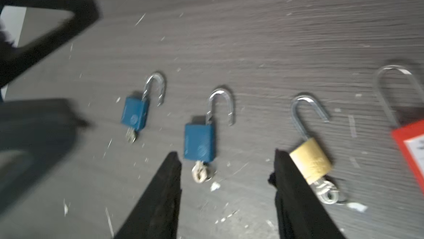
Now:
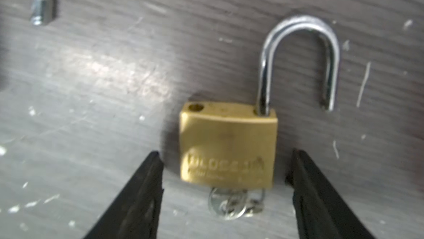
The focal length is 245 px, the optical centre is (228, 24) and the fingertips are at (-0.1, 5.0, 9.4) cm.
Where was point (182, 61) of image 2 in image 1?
[278, 131]
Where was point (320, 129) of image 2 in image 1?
[342, 152]
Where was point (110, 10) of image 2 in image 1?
[251, 116]
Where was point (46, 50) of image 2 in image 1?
[232, 136]
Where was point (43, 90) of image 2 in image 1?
[232, 153]
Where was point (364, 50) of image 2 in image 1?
[346, 110]
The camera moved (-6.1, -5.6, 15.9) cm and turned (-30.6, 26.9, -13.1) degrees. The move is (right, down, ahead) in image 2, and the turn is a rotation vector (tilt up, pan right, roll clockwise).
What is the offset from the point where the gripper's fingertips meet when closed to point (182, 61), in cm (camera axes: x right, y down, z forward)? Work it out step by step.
Same point in image 1: (278, 131)
Lens distortion: small, but non-square pixels can throw off triangulation
Depth by eye ≈ 9.2 cm
Right of the camera = (x - centre x) · depth / focal length = (182 - 228) · 9.2 / 245 = -1.7 cm
Down from the camera = (y - centre y) · depth / focal length = (61 - 24) · 9.2 / 245 = 1.4 cm
Offset = (right, down, depth) - fingertips = (-1.7, 1.4, 9.2) - (-0.1, 5.0, 9.4) = (-1.6, -3.6, -0.2) cm
If I closed now, would that point be between the fingertips? no
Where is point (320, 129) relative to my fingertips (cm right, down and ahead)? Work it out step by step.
Same point in image 1: (342, 152)
Lens distortion: small
Without the rotation = (342, 152) rotated by (30.6, -26.9, 13.1) degrees = (201, 12)
Shift in x = 201 - 320 = -119 px
Pixels from centre = 201 - 228 = -27 px
Depth = (focal length · move right - pixels from centre · move ahead) / shift = (245 · (-6.1) - (-27) · 15.9) / (-119) = (-1494.5 - (-429.3)) / (-119) = -1065.2 / (-119) = 9.0 cm
Right of the camera ≈ 3.4 cm
Down from the camera ≈ 3.6 cm
Offset = (right, down, depth) - fingertips = (3.4, 3.6, 9.0) - (-0.1, 5.0, 9.4) = (3.5, -1.4, -0.4) cm
If I closed now, would that point be between the fingertips? maybe
